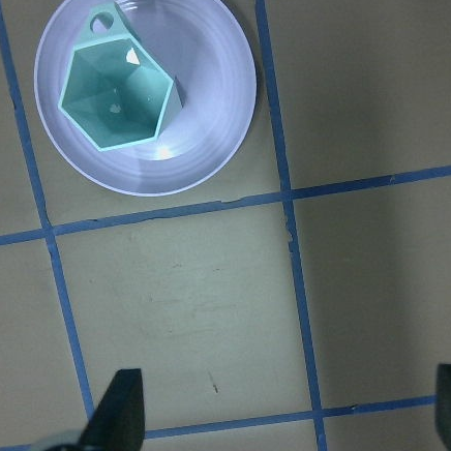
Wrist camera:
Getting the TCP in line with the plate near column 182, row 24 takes 0.075 m left and 0.189 m up.
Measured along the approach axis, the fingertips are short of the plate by 0.297 m.
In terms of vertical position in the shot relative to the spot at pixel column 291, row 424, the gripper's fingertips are further up.
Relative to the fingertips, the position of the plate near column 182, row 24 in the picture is higher.
